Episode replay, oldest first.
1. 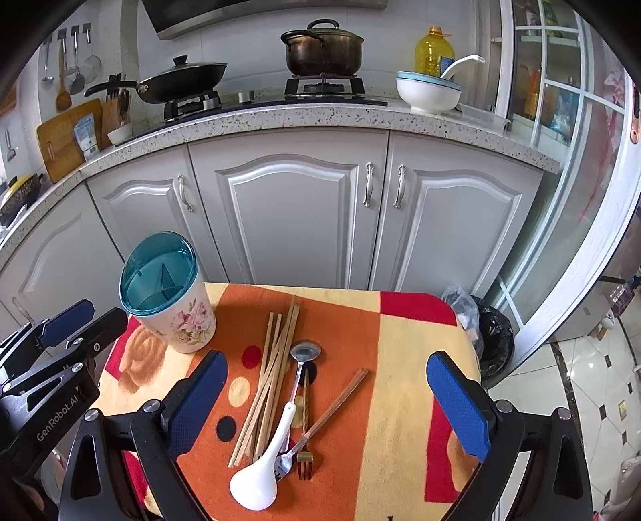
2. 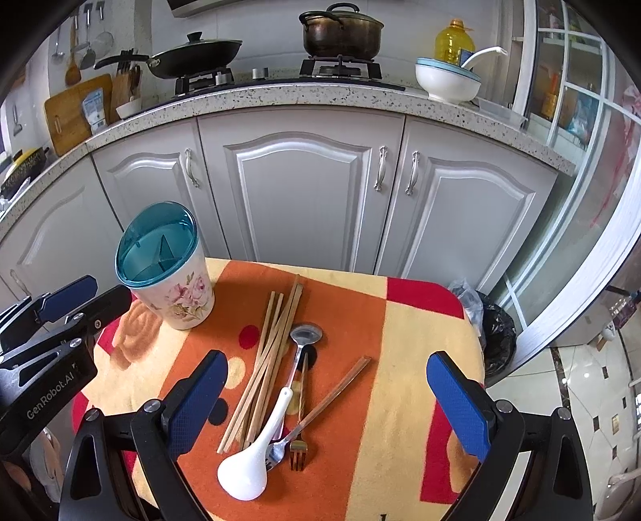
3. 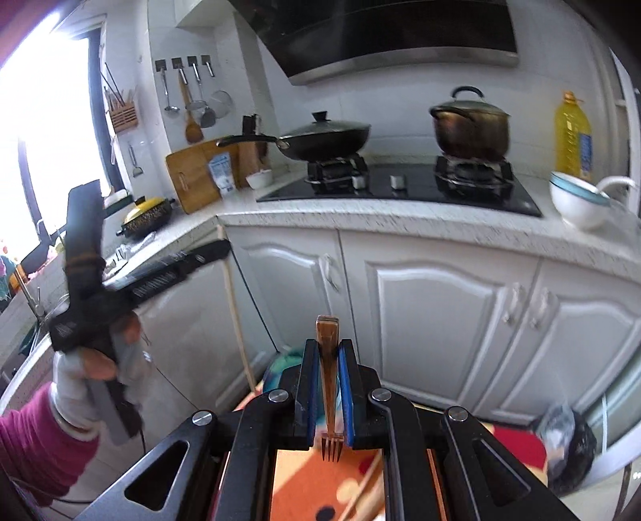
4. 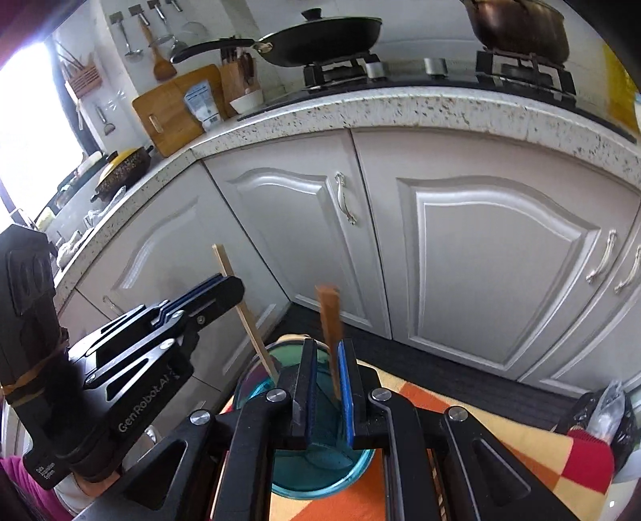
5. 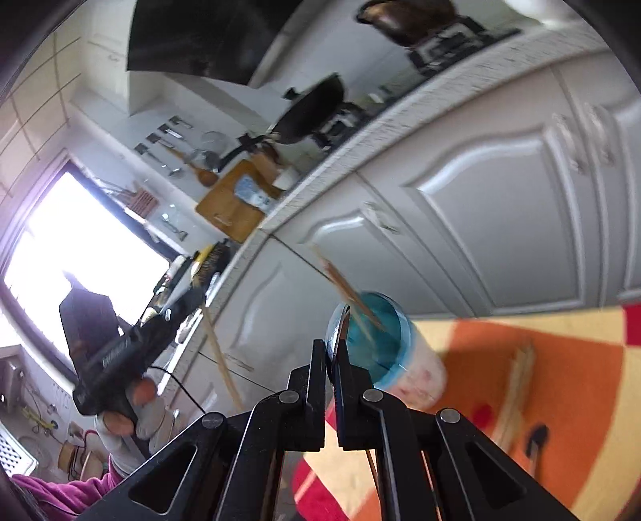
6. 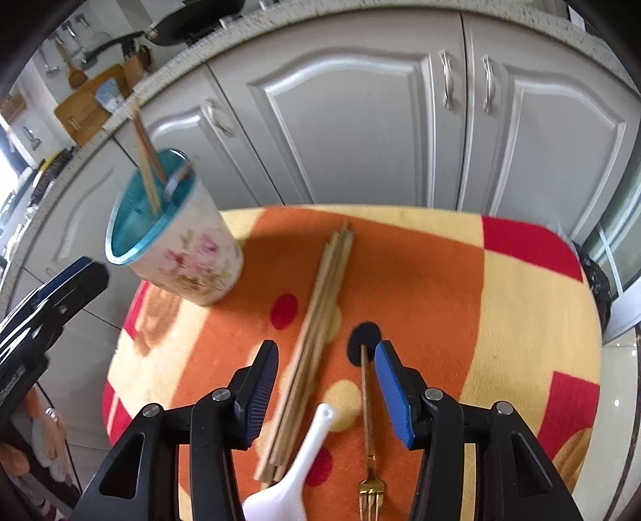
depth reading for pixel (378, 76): 0.283 m
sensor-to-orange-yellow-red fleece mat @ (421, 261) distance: 0.210 m
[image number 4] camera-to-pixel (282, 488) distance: 0.137 m
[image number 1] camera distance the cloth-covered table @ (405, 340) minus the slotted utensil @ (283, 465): 0.113 m
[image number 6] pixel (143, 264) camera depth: 0.164 m
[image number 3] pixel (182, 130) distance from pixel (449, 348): 1.256 m
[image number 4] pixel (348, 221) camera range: 0.458 m
